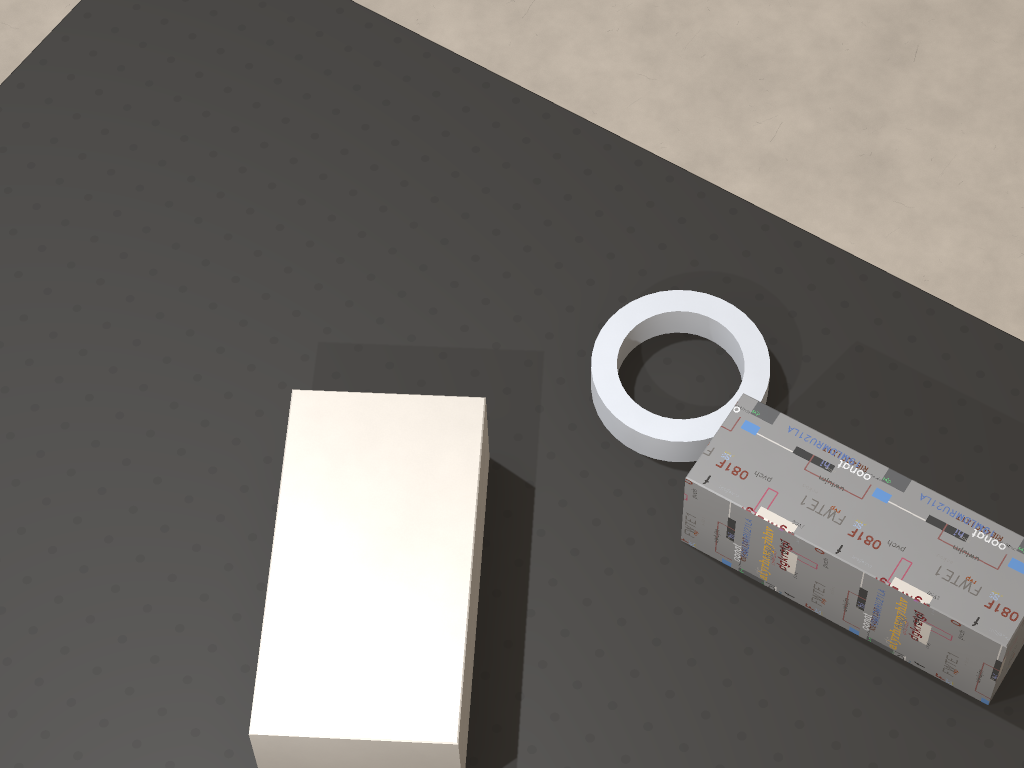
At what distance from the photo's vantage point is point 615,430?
1.509m

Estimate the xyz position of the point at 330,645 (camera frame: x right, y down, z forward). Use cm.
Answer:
(-9.8, 14.1, 137.3)

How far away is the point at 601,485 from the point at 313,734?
25.4 cm

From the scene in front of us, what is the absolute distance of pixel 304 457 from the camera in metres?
1.434

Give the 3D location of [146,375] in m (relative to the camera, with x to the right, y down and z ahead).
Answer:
(-0.222, -0.005, 1.547)

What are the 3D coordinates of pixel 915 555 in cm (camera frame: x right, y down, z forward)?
(22.0, 9.3, 138.6)

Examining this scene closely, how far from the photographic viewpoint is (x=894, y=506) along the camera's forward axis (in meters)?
1.403

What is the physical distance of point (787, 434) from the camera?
142.8cm

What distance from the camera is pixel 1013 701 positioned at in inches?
55.96

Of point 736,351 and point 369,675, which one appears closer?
point 369,675

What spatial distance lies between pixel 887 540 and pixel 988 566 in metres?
0.056

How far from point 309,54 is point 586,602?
0.441m

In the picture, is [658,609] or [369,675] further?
[658,609]

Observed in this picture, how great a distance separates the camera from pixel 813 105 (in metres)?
2.656

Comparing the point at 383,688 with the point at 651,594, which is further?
the point at 651,594

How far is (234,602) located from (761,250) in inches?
15.62

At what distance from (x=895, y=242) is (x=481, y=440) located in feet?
3.965

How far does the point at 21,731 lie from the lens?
1.426 m

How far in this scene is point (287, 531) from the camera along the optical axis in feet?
4.626

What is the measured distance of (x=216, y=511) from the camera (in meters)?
1.497

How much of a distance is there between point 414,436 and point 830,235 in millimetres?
1205
